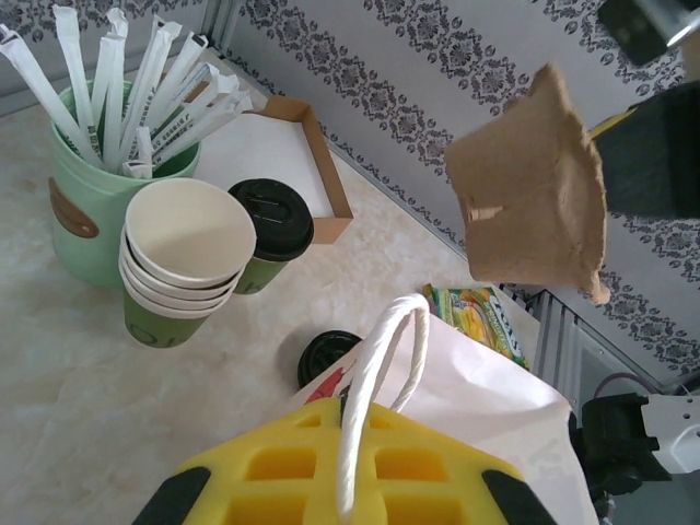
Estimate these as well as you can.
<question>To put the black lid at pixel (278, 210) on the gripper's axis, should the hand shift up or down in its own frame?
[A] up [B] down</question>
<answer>[B] down</answer>
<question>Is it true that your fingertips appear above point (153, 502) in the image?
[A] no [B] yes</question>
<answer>[B] yes</answer>
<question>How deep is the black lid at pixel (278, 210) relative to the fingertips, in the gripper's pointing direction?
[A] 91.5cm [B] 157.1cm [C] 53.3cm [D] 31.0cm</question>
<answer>[D] 31.0cm</answer>
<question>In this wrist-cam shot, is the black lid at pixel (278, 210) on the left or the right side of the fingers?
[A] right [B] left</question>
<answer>[B] left</answer>
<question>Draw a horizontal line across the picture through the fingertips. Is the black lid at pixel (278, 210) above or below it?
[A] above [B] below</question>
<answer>[A] above</answer>
